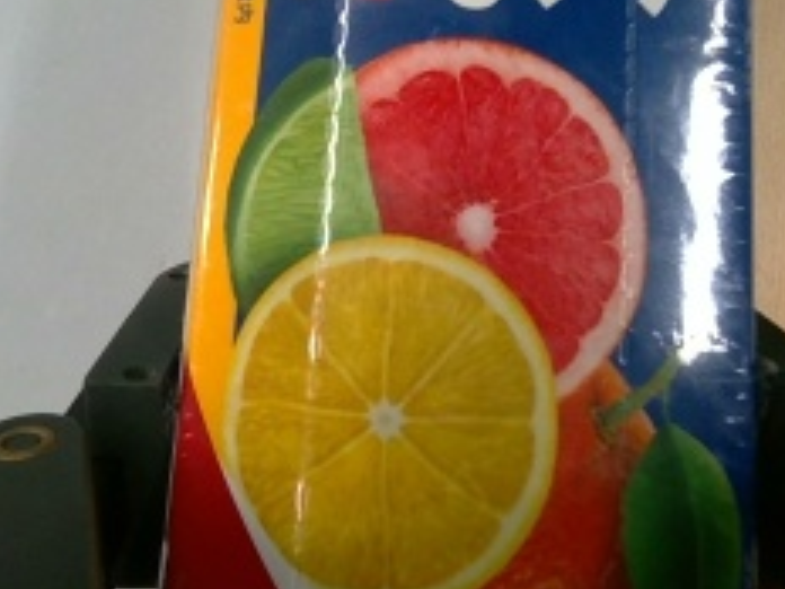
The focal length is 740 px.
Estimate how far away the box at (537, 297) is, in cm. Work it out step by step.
Physical size ≈ 5.3 cm
Edge pixels: (191, 297), (749, 297)
Size in pixels = 749 - 191 = 558 px
Distance from the camera = focal length · physical size / size in pixels = 740 · 5.3 / 558 = 7.0 cm
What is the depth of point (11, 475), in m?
0.07
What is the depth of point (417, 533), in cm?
6.8
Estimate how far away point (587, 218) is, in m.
0.07
